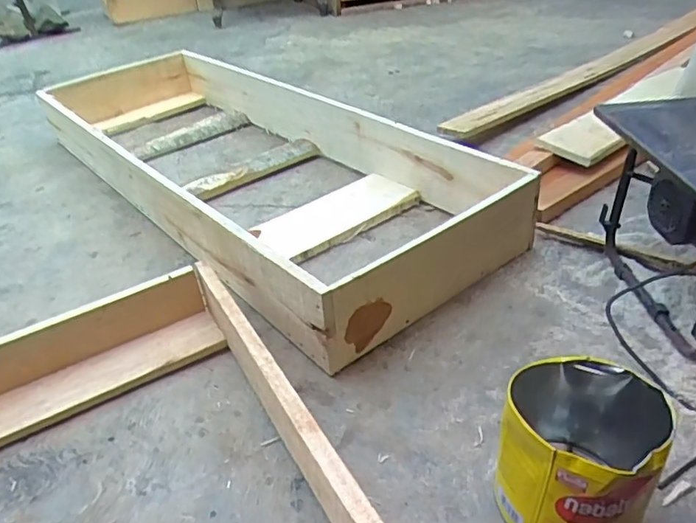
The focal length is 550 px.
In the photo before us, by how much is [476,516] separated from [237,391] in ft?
1.191

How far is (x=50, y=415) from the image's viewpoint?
74.6 cm

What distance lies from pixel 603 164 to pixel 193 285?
848mm

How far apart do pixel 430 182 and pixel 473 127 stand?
29.8 centimetres

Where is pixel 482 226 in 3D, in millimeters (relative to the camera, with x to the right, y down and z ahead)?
(211, -54, 857)

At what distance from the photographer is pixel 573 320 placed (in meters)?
0.838

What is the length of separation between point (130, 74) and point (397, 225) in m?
1.013

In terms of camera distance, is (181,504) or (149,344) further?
(149,344)

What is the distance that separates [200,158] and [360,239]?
0.590m

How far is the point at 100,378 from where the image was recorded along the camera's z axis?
794 mm

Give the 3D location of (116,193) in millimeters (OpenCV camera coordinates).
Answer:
(-550, -161, 1299)

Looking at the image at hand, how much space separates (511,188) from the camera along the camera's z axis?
2.866 ft

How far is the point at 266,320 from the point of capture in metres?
0.889

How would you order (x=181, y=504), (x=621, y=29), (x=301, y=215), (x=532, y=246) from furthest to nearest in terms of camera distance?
1. (x=621, y=29)
2. (x=301, y=215)
3. (x=532, y=246)
4. (x=181, y=504)

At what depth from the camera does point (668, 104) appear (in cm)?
87.9

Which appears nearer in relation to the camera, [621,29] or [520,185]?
[520,185]

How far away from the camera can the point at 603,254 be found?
3.084 ft

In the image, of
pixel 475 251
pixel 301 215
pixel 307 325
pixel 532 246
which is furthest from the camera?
pixel 301 215

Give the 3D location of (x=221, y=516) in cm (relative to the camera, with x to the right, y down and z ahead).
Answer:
(-14.5, 29.3, 62.8)

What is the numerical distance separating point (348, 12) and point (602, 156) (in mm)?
1798

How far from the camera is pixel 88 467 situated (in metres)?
0.696

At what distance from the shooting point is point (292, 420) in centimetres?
60.5
